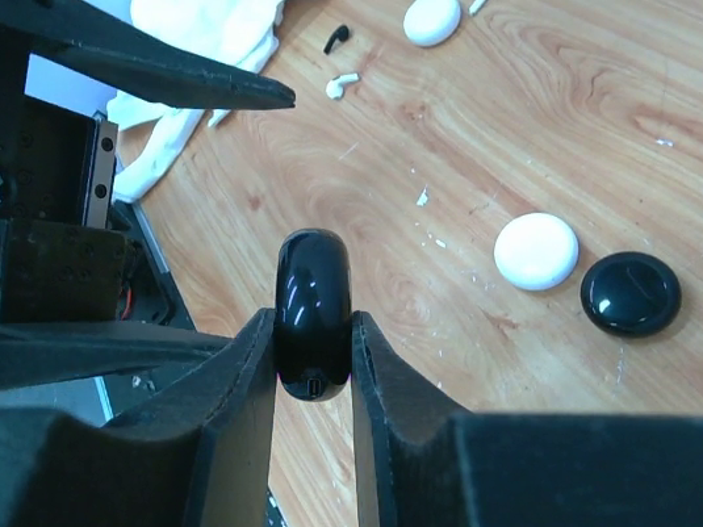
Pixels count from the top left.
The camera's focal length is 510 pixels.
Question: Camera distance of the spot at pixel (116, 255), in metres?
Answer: 0.211 m.

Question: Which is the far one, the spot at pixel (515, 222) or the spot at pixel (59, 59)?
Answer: The spot at pixel (515, 222).

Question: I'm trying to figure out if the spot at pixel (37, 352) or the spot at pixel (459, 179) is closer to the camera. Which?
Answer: The spot at pixel (37, 352).

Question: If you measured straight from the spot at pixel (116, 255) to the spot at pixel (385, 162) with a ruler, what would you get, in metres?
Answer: 0.259 m.

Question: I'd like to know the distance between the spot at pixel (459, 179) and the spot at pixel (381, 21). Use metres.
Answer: 0.205 m.

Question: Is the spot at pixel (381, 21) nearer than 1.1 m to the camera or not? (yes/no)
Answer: Yes.

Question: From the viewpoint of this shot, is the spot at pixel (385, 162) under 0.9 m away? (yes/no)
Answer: Yes.

